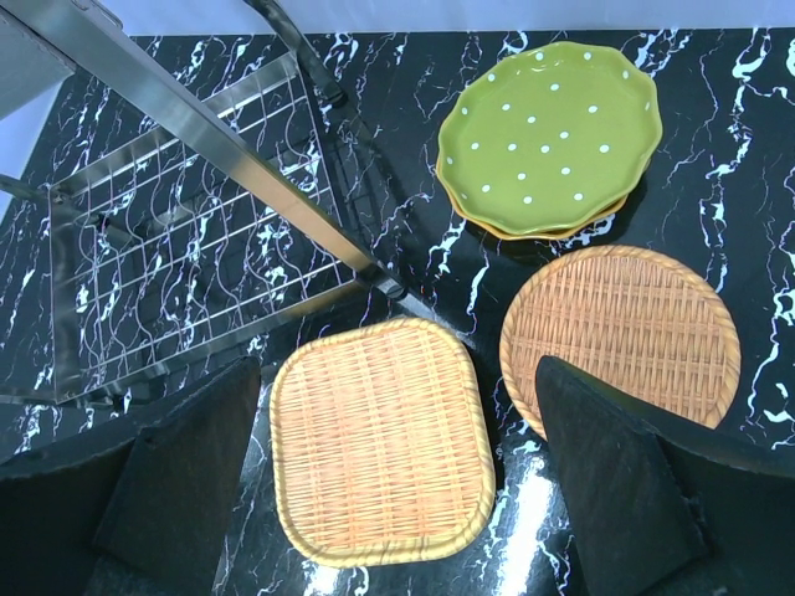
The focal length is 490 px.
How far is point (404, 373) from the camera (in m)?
0.438
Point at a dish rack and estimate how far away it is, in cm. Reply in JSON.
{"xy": [180, 260], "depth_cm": 60.0}
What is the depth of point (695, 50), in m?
0.451
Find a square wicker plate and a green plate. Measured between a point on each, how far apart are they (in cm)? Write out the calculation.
Square wicker plate: pixel (385, 468), depth ≈ 42.7 cm
Green plate: pixel (550, 137), depth ≈ 44.6 cm
Difference in the image plane ≈ 33.5 cm
Depth difference = 44.6 - 42.7 = 1.9 cm
Distance = √(difference in the image plane² + depth difference²) = √(33.5² + 1.9²) = 33.6 cm
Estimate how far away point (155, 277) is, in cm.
60.7
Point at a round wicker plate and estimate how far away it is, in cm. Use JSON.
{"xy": [625, 313], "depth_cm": 39.4}
